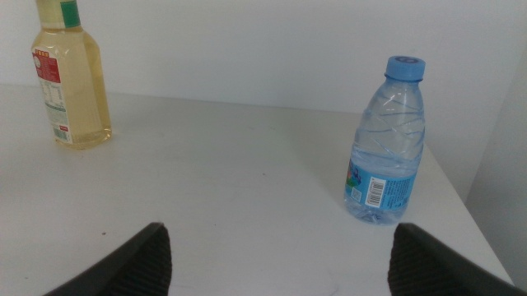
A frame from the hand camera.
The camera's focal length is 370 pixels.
[request] Which direction, left or right, would you tug the blue cap at pixel (x=405, y=67) to get it farther from the middle of the image?
[reply] Right
[request] If the bottle at pixel (x=387, y=149) were used as a stand-in for the size of the blue cap at pixel (x=405, y=67), would that overestimate or underestimate the size of the blue cap at pixel (x=405, y=67)?
[reply] Overestimate
[request] In a NumPy image array indexed as img[row, col] with row 0 at the top, is the row index of the blue cap at pixel (x=405, y=67) smaller than that of the bottle at pixel (x=387, y=149)?
[reply] Yes
